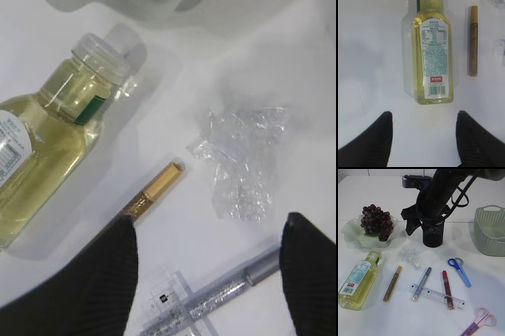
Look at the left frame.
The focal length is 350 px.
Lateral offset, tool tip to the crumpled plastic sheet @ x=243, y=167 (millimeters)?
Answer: Should be 31 mm to the right.
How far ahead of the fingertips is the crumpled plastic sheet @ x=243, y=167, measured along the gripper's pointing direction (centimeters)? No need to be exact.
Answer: Approximately 14 cm.
